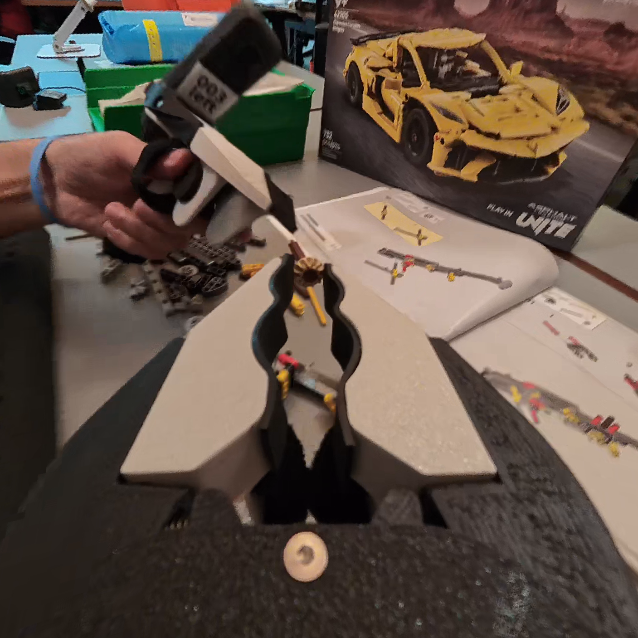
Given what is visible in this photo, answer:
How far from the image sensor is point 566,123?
360 mm

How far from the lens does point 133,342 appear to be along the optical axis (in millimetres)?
293

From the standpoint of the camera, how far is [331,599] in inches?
1.85

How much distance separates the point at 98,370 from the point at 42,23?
321.0 centimetres

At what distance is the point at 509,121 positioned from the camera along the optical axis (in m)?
0.389

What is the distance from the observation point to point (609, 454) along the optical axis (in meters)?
0.244

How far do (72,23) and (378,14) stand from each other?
3.785 ft

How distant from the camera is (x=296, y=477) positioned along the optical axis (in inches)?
8.85

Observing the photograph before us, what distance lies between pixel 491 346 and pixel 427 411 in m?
0.258

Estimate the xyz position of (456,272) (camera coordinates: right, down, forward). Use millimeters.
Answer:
(134, -46, 356)

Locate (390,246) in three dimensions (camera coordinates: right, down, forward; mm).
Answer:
(80, -82, 407)

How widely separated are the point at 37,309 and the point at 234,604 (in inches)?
12.89

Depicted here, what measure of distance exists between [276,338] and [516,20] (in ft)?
1.416

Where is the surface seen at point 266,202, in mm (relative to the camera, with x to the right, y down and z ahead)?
(-27, -61, 186)

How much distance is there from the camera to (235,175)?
0.189 m

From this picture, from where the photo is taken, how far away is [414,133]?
0.464m

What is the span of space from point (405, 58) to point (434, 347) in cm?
46.9

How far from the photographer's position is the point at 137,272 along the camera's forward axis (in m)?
0.353
